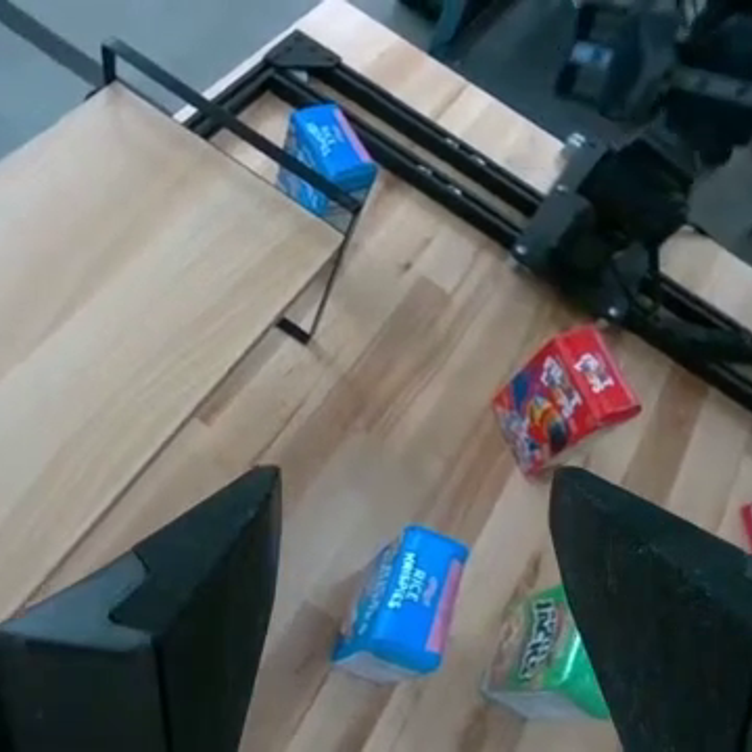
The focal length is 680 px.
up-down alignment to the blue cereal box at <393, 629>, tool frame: down 7.9 inches
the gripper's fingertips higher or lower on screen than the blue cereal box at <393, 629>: higher
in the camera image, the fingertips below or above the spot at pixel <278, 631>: above
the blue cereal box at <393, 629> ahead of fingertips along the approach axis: 8.2 inches
